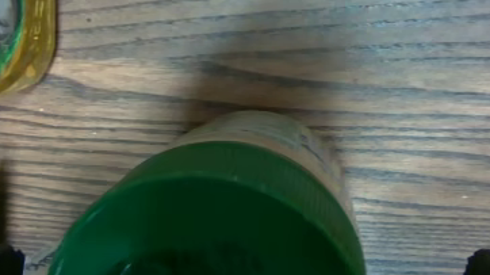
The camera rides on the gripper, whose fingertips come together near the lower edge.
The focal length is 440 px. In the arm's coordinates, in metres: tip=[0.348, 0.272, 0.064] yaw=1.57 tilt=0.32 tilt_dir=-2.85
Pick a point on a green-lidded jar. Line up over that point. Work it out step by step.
Green-lidded jar: at (211, 262)
Going straight down, the gripper lands at: (253, 270)
Offset right in the image ~ -0.006 m
Offset up in the image ~ 0.009 m
Image right, in the arm's axes = (cos(yaw), sin(yaw)) = (cos(1.57), sin(1.57)) = (0.001, 1.000)
Image up, in the arm's axes = (-sin(yaw), cos(yaw)) = (-1.000, 0.001)
Move = offset right * image right + offset up * image up = -0.006 * (0.001, 1.000) + 0.009 * (-1.000, 0.001) = (-0.009, -0.006) m
Target = tip + move = (0.348, 0.272) + (-0.009, -0.006) = (0.339, 0.266) m
Distance to move = sqrt((-0.009)**2 + (-0.006)**2) = 0.011 m
Already lined up (within 0.02 m)? 0.011 < 0.02, so yes
